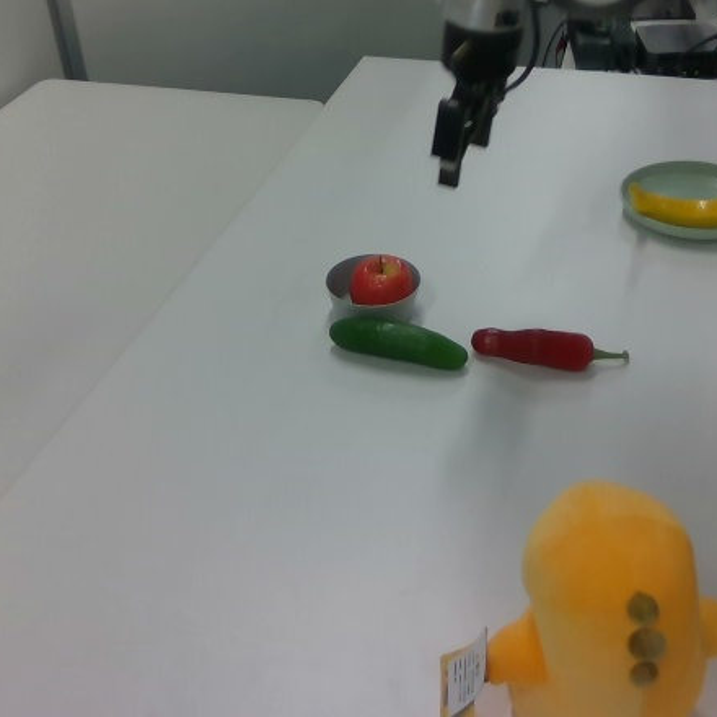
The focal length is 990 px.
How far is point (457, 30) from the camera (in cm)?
94.8
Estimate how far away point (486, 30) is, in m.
0.932
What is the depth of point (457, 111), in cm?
95.3
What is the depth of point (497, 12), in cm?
90.7
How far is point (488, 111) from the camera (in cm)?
106.6
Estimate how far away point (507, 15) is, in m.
0.909
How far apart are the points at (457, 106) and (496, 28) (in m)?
0.080
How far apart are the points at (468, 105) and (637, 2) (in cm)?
20.7
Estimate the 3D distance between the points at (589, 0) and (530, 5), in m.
0.131
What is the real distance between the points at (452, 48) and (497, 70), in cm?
4.9
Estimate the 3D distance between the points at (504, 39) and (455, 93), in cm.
7.0
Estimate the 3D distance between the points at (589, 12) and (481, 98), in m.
0.189
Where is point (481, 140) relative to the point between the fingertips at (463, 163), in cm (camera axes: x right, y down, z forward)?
2.3, -2.9, 2.4
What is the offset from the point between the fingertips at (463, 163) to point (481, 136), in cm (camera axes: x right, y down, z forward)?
2.3, -3.4, 2.0
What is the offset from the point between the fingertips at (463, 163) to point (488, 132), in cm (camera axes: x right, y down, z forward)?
2.9, -3.6, 1.4
